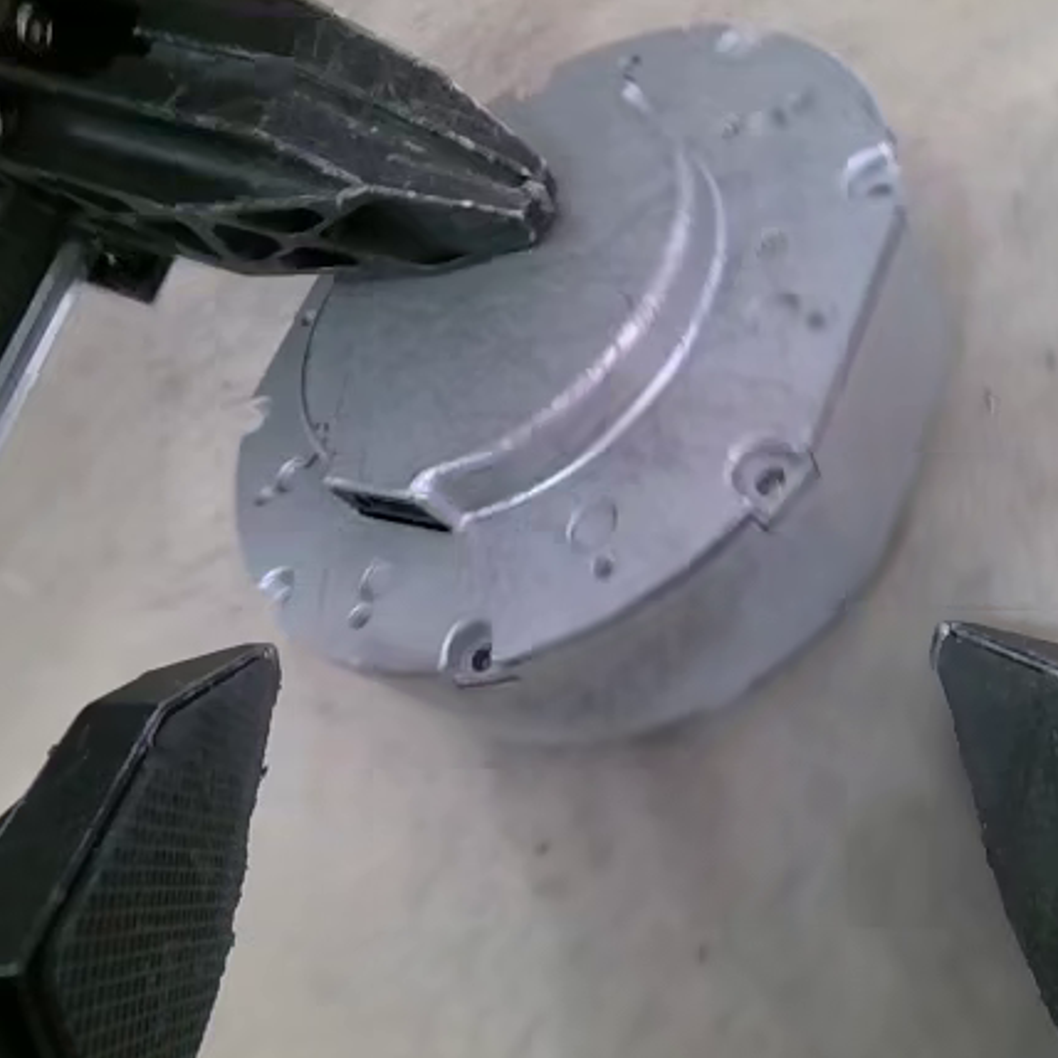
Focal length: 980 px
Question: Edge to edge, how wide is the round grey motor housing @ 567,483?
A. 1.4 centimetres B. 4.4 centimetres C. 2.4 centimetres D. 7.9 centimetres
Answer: D

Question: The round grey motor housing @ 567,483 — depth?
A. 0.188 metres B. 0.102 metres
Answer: B

